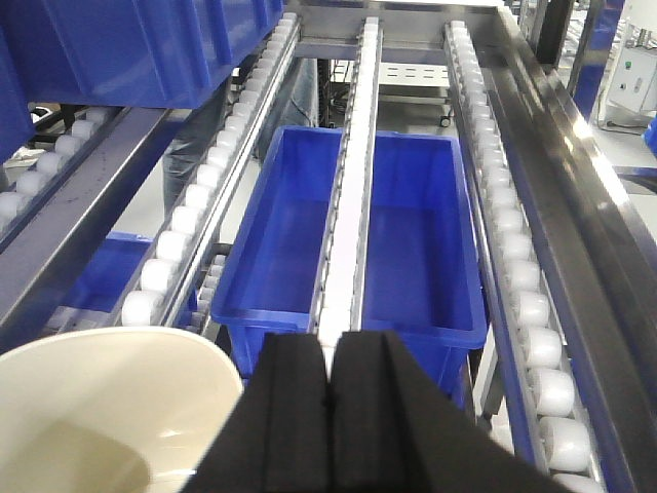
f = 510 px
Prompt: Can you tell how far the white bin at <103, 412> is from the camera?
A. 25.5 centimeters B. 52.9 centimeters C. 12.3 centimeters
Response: A. 25.5 centimeters

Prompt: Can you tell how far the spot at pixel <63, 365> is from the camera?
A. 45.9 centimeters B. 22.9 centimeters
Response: B. 22.9 centimeters

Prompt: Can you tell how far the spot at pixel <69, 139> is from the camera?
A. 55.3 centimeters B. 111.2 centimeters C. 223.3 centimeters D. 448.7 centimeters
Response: A. 55.3 centimeters

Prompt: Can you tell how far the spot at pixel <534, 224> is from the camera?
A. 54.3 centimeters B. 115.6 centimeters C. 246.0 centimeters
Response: A. 54.3 centimeters

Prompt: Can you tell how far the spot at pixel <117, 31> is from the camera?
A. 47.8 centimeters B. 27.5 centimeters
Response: A. 47.8 centimeters

